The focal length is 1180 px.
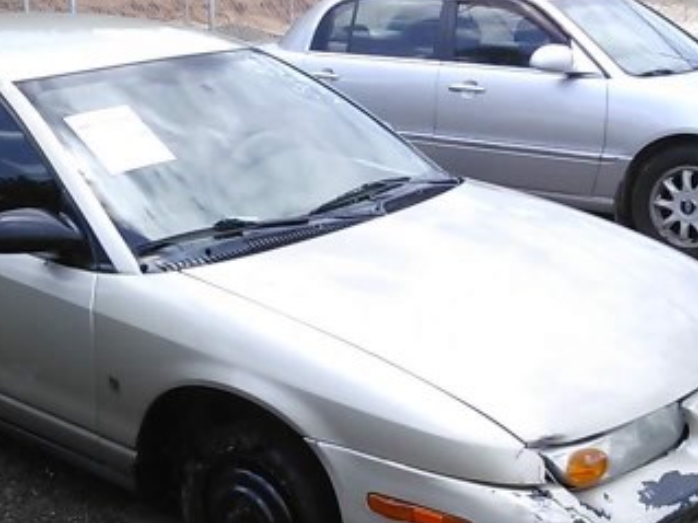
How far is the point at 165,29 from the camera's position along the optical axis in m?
4.54

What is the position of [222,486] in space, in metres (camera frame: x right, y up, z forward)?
(-0.36, -0.64, 3.31)

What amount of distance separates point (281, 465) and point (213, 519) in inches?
15.4

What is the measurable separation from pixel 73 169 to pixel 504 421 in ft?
5.14

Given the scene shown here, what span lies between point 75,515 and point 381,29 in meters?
4.88

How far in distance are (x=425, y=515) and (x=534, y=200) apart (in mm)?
1802

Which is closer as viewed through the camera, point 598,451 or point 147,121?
point 598,451

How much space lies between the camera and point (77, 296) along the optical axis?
11.4 feet

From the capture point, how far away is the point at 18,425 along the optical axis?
3826 millimetres

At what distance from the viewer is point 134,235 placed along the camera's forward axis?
3.50 meters

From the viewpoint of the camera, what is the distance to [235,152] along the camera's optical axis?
391cm

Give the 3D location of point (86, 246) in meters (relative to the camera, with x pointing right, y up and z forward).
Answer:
(-0.78, 0.05, 3.48)

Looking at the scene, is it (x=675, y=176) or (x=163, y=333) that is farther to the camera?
(x=675, y=176)

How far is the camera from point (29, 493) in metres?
3.98

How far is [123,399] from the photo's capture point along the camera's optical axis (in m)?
3.44

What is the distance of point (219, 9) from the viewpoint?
2768 centimetres

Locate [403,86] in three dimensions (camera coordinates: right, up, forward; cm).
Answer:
(34, 112, 772)

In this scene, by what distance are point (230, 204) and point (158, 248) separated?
0.33 metres

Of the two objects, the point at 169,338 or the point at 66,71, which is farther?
the point at 66,71

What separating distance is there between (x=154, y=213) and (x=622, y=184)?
4.11 metres

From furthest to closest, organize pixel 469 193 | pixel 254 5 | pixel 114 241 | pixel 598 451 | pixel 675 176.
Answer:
pixel 254 5, pixel 675 176, pixel 469 193, pixel 114 241, pixel 598 451

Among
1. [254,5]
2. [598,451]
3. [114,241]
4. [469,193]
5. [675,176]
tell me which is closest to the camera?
[598,451]

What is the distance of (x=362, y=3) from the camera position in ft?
26.5
